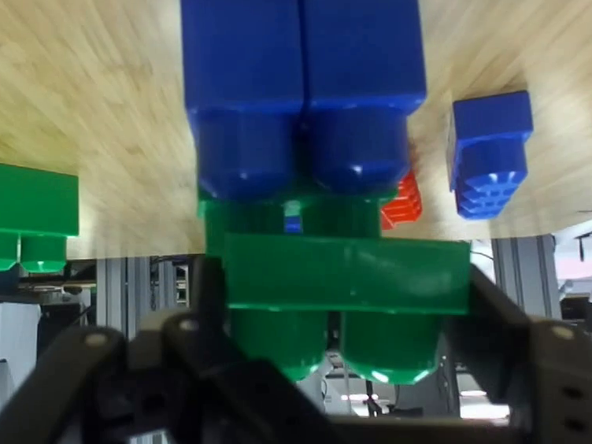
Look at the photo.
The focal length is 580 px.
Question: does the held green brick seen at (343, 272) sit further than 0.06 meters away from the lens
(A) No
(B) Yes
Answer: B

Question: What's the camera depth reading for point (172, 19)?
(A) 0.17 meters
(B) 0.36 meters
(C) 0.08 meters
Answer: A

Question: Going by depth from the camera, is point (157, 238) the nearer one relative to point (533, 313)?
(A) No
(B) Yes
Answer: B

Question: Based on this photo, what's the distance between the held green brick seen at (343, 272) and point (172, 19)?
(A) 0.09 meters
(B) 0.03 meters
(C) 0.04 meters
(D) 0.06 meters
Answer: A

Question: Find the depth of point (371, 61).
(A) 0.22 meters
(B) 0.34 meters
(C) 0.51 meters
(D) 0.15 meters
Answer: D

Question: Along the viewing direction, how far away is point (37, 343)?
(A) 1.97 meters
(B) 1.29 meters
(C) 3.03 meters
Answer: B

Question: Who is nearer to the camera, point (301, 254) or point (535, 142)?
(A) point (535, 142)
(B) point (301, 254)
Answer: B

